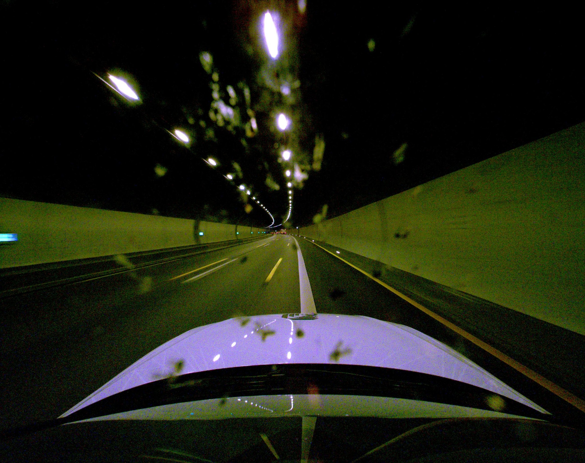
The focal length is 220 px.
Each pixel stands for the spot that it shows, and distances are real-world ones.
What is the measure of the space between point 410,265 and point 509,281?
3.71 m

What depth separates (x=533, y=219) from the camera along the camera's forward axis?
3.94 metres

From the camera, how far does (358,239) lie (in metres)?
15.1

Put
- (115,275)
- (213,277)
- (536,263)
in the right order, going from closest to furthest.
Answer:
(536,263) < (213,277) < (115,275)

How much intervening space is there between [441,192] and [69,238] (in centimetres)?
1768

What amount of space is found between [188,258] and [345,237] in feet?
40.6

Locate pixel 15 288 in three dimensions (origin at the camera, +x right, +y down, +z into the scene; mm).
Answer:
(-7114, 1441, 5536)

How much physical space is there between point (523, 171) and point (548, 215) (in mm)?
853

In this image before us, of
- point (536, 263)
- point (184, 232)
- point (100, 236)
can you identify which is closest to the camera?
point (536, 263)

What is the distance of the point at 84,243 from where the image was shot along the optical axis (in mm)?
12896

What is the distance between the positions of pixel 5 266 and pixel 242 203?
30.4m

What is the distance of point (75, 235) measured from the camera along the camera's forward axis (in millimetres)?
12441

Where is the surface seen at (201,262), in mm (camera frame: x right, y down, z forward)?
(-4950, 1649, 11424)

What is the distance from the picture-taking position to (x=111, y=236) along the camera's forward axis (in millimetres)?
14811

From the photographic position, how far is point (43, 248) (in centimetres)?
1077

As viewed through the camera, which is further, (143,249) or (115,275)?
(143,249)

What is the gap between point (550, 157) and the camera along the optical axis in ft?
11.6

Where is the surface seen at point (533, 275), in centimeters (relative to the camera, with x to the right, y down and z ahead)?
(420, 79, 388)

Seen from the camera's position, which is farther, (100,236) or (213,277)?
(100,236)

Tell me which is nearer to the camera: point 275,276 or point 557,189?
point 557,189

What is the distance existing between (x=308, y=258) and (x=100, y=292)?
8936 millimetres

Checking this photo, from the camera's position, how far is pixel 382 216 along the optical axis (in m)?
10.8

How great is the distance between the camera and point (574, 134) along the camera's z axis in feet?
10.4
